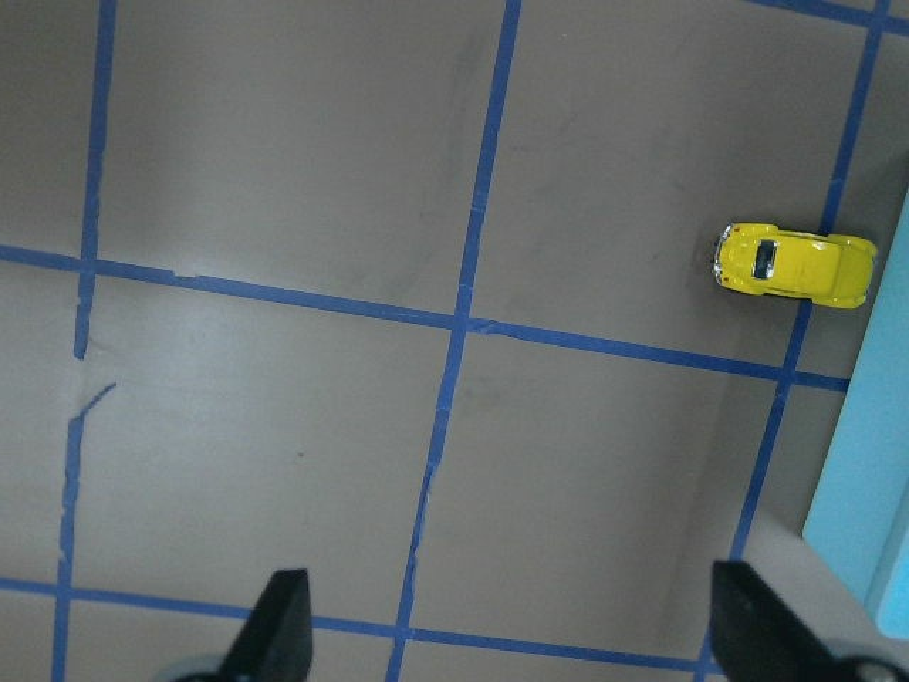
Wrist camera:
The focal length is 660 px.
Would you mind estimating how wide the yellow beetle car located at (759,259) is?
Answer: 4.1 centimetres
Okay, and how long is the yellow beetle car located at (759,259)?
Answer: 10.3 centimetres
